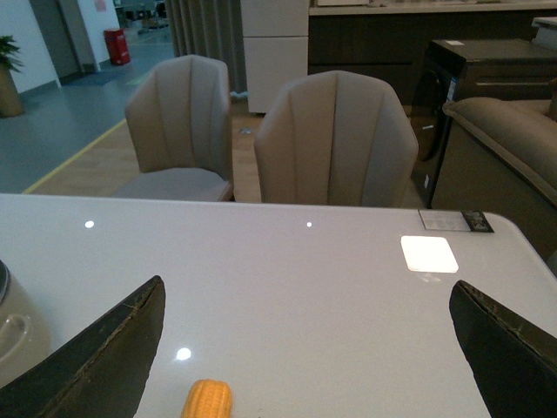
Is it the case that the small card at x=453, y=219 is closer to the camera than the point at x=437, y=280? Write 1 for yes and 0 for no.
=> 0
